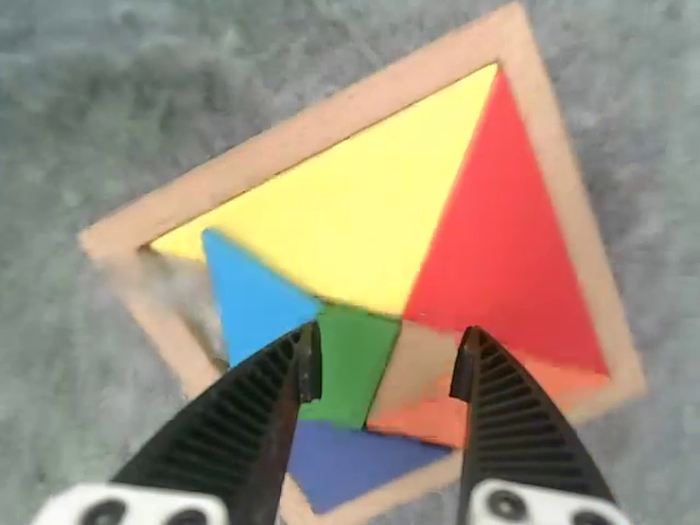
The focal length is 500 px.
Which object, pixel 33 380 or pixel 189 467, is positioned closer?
pixel 189 467

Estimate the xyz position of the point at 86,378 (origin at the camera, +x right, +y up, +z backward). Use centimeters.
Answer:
(-7.6, -3.6, -14.8)

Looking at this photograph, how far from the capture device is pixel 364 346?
143mm

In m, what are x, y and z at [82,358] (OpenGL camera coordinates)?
(-0.076, -0.030, -0.146)

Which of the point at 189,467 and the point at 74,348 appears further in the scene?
the point at 74,348

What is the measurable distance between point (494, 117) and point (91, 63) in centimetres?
10.1

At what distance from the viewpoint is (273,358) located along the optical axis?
0.111m

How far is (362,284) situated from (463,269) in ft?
0.093

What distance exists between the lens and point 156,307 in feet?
0.438

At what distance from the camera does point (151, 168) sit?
13.2 centimetres

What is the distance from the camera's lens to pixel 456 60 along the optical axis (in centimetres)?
12.1

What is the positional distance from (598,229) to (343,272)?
0.080 metres

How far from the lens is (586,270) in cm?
14.3

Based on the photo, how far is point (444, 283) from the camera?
0.456 feet

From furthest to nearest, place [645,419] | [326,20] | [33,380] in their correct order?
[645,419], [33,380], [326,20]

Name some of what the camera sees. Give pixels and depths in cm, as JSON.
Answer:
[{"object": "tray", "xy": [296, 130], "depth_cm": 12.2}, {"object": "yellow triangle", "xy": [350, 219], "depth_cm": 13.0}, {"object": "blue triangle", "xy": [253, 301], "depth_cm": 13.5}, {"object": "red triangle", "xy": [503, 252], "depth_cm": 13.8}]

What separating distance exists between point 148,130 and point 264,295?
5.2 centimetres

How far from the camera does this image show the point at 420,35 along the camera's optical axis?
5.08 inches
